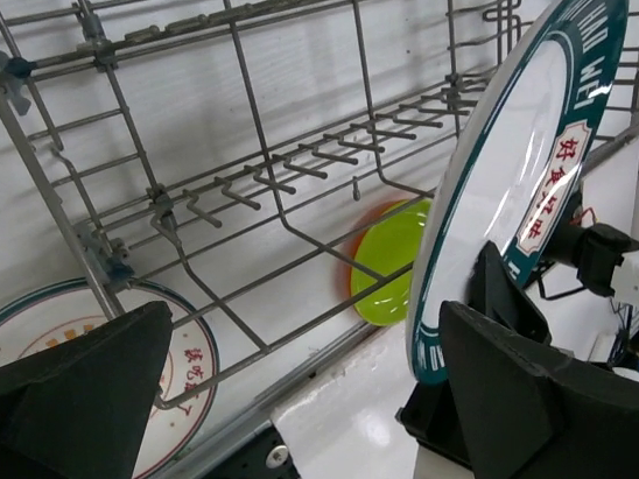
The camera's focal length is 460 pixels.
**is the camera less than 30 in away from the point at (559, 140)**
yep

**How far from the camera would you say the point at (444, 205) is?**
roughly 6.7 in

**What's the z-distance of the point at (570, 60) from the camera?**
roughly 9.3 in

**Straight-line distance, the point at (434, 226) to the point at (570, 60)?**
roughly 5.4 in

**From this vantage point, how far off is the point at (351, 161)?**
roughly 17.2 in

